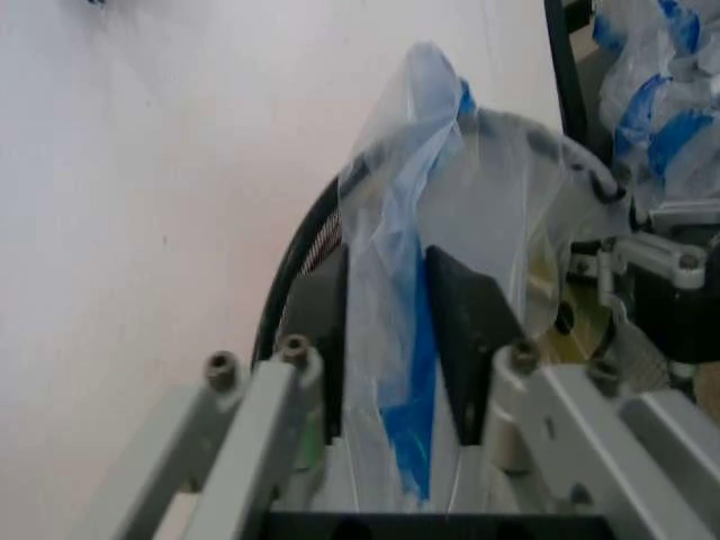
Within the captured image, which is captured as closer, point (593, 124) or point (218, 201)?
point (218, 201)

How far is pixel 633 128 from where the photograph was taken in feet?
2.223

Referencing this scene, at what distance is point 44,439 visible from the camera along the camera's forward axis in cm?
33.7

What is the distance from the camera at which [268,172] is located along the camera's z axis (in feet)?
1.283

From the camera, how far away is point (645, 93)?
0.658 meters

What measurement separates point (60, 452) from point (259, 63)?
1.119 ft

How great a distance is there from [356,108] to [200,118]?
0.555ft

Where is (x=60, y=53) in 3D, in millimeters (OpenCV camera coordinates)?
(-245, -136, 299)

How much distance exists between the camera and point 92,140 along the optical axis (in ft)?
1.042

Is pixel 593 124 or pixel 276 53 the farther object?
pixel 593 124

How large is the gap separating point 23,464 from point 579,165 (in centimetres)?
47.7

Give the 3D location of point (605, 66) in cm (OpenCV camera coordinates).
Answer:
(61.8, -38.5, 90.3)

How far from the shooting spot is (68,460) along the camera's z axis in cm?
34.8

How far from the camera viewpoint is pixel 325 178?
1.379 ft

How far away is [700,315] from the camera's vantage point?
0.154 metres

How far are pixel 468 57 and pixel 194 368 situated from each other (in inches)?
17.55

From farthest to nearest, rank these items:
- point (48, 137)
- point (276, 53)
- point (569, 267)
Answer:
point (276, 53), point (48, 137), point (569, 267)
